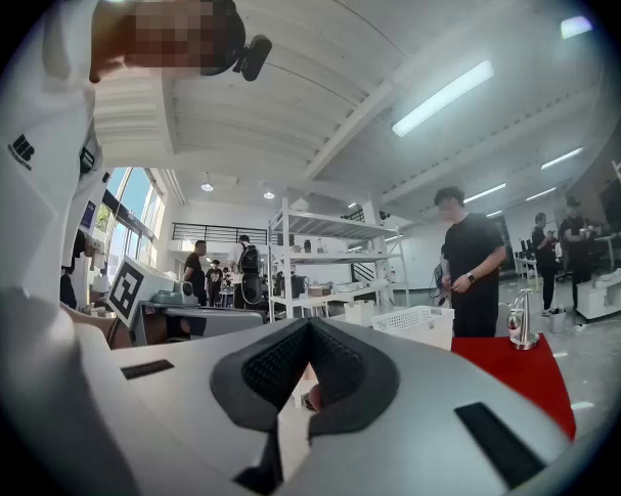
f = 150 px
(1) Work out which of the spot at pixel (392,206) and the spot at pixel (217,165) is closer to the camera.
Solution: the spot at pixel (217,165)
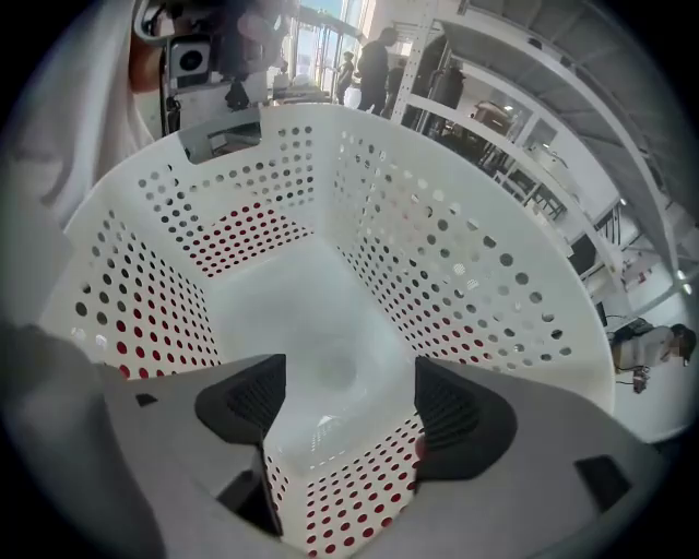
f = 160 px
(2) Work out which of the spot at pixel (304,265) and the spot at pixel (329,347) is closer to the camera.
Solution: the spot at pixel (329,347)
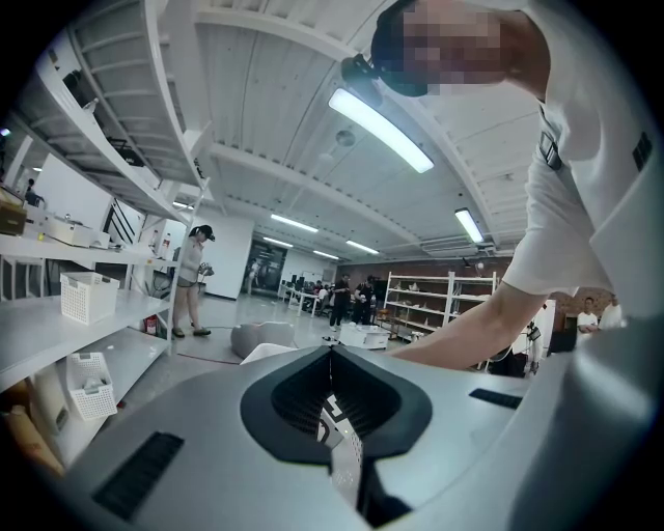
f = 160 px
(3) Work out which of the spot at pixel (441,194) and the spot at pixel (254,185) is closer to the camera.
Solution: the spot at pixel (441,194)
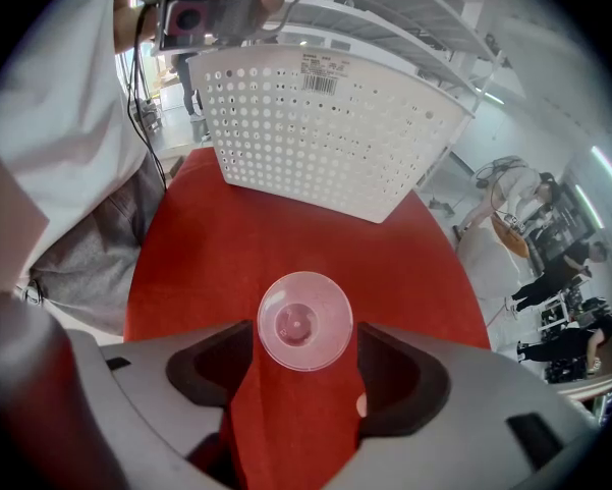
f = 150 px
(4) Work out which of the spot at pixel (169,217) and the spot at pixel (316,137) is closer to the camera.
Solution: the spot at pixel (316,137)
